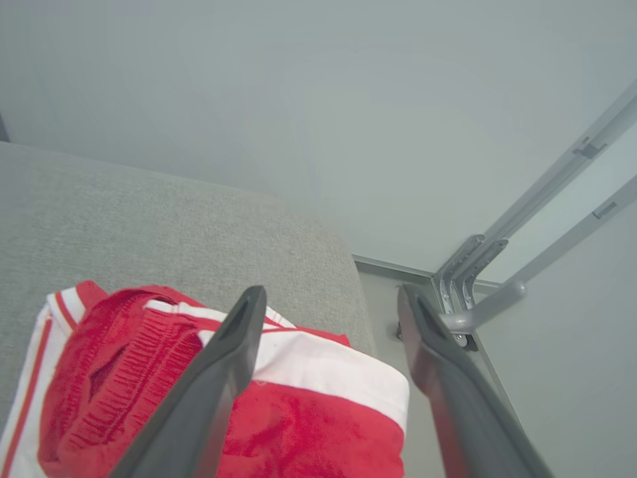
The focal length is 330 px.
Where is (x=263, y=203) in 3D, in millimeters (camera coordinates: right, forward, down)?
(-63, 379, -40)

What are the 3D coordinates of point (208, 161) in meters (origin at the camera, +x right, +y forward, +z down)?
(-0.194, 0.594, -0.135)

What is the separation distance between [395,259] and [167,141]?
524 mm

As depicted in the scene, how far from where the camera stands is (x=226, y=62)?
479 millimetres

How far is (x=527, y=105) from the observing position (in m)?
0.50

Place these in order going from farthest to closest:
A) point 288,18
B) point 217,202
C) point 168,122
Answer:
point 168,122
point 288,18
point 217,202

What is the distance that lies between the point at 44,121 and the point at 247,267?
498 millimetres

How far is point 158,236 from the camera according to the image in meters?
0.28

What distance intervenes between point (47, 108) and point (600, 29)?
80.9 cm

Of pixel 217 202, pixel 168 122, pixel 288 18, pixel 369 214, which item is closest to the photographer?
pixel 217 202

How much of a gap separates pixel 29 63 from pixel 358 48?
466 mm

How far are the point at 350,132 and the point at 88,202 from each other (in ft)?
1.28

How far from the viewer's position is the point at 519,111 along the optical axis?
511 millimetres

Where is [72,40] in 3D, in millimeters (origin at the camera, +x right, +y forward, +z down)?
(-332, 457, -268)

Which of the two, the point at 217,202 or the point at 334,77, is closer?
the point at 217,202

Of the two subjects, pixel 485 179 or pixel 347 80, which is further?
pixel 485 179

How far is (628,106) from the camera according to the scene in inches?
19.79

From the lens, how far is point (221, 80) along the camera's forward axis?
0.50 m

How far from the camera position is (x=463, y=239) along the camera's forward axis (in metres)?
0.71

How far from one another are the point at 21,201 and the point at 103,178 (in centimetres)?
6.9

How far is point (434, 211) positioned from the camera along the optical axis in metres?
0.66

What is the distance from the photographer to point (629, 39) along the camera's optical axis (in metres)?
0.44
